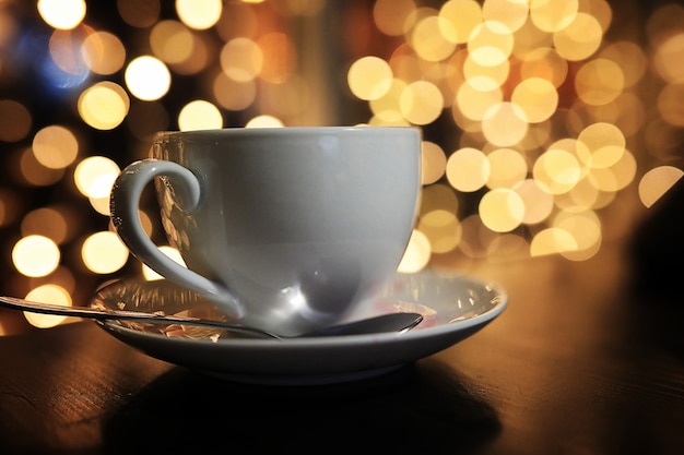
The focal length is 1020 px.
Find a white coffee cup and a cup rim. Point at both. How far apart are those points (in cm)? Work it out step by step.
White coffee cup: at (276, 216), depth ≈ 38.2 cm
Cup rim: at (280, 132), depth ≈ 37.6 cm
Offset across the image ≈ 3.1 cm
Depth offset = 38.2 - 37.6 = 0.6 cm
Total distance = √(offset across the image² + depth offset²) = √(3.1² + 0.6²) = 3.2 cm
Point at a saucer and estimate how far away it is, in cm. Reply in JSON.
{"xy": [308, 356], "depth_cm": 33.3}
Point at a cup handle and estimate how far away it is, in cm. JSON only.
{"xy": [143, 242], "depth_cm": 37.6}
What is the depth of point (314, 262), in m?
0.391
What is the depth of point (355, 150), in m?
0.388
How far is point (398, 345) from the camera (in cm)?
33.6
